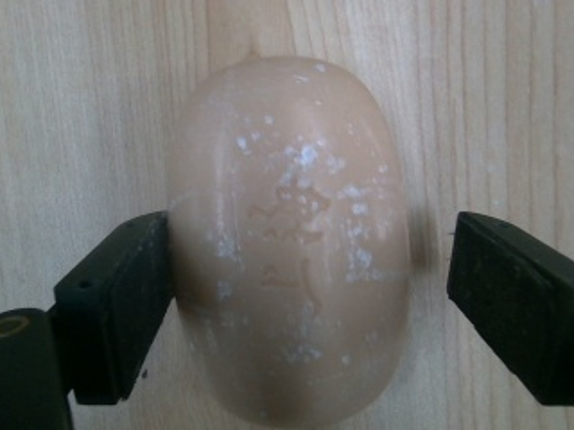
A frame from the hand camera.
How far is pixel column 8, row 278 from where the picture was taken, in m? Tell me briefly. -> Seen from the camera, pixel column 8, row 278 lies at a depth of 0.111m.
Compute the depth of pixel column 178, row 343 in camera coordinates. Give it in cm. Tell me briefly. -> The range from the camera to pixel column 178, row 343 is 11.3cm.
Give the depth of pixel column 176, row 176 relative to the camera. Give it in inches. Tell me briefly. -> The z-distance from the camera to pixel column 176, row 176 is 3.2in.
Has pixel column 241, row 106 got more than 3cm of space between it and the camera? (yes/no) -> yes
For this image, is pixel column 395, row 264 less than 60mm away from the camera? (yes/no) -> no
